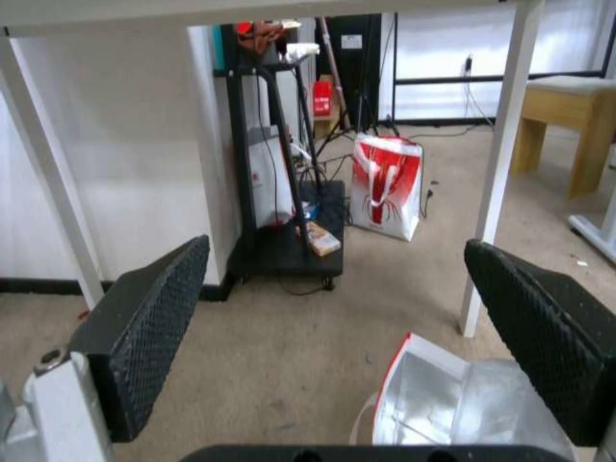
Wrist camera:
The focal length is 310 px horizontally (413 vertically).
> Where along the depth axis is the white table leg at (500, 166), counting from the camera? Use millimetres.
714 mm
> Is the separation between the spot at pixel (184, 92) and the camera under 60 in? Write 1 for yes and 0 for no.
1
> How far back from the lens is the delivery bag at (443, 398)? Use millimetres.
503 mm
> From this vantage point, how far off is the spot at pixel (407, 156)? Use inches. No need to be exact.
48 in
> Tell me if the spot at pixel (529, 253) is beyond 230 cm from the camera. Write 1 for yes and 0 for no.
0
